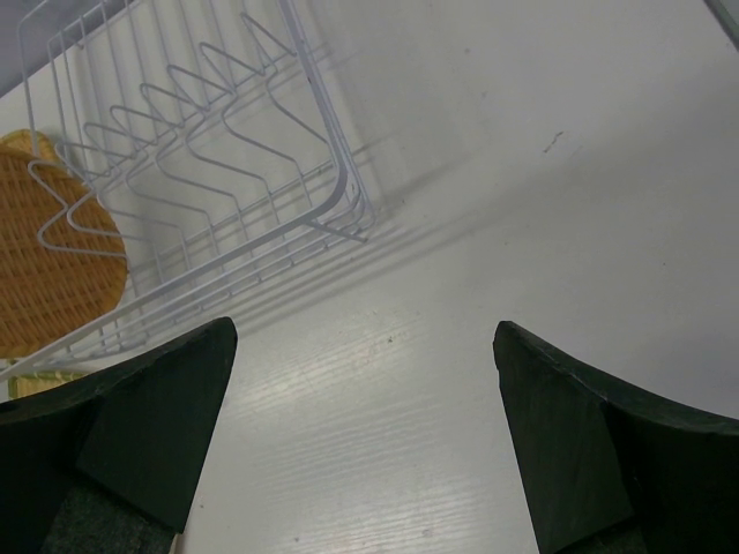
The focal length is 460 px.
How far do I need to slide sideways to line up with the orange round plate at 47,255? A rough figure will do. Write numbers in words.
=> Left: twenty-five centimetres
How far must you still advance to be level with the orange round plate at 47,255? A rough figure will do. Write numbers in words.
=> Fourteen centimetres
